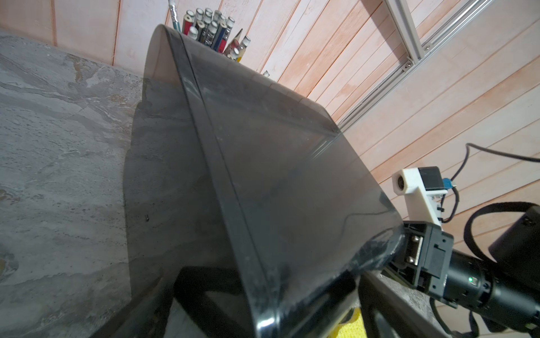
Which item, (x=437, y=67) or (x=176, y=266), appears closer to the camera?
(x=176, y=266)

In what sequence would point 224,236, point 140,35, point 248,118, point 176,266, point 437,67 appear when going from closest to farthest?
point 224,236, point 176,266, point 248,118, point 140,35, point 437,67

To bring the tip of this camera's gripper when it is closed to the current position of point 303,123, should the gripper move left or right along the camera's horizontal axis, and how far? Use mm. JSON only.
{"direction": "right", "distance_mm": 33}

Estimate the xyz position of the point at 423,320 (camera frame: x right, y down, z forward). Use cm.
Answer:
(5.3, 4.6, 6.3)

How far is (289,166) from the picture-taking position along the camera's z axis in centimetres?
11.5

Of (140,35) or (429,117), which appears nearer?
(140,35)

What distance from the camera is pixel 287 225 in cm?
8.5

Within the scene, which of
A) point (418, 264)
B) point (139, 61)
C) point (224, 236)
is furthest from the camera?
point (139, 61)

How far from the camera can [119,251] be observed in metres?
0.191

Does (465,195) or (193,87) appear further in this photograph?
(465,195)

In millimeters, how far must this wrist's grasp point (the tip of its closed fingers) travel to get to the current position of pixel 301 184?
52

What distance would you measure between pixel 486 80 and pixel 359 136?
0.349 m

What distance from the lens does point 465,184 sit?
55.1 centimetres

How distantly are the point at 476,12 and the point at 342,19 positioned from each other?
0.428m

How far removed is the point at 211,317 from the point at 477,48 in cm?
87.0

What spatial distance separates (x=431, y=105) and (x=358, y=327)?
26.00 inches

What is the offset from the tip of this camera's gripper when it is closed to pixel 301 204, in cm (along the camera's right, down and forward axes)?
(1.9, -3.5, 0.5)

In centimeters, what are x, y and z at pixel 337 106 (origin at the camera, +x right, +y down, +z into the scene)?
(26.3, -22.8, 69.1)

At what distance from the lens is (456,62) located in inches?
22.40

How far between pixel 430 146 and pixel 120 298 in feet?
2.681

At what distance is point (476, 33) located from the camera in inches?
21.29

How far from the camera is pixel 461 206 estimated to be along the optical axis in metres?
0.555

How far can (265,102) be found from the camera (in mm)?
143

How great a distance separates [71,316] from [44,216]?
88mm

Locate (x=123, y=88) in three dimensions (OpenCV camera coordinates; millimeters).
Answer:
(-231, -130, 308)

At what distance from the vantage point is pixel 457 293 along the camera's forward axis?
0.190 m

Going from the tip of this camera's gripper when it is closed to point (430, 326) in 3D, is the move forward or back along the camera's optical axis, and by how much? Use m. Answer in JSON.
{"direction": "back", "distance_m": 0.034}
